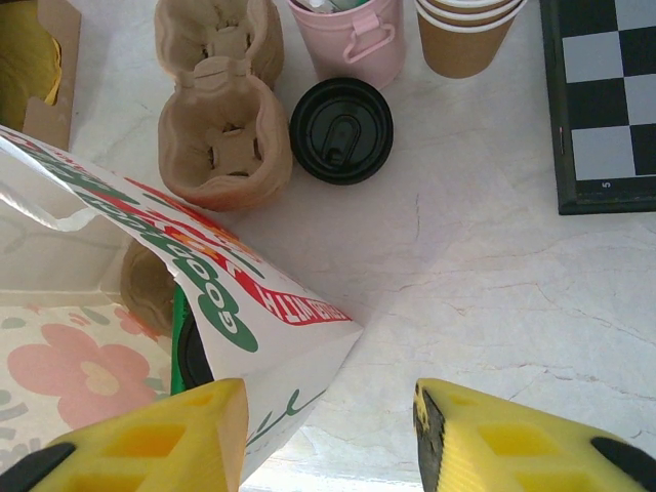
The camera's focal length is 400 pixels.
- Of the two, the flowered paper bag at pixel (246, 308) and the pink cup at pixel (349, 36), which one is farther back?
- The pink cup.
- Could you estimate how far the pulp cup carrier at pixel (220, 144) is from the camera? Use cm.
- Roughly 37.5 centimeters.
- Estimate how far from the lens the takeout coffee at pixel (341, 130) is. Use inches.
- Roughly 14.4 inches.
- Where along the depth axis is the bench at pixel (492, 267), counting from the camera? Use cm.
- Roughly 34.6 centimeters.
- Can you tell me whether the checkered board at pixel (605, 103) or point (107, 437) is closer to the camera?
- Point (107, 437).
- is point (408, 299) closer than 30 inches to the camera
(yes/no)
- Yes.
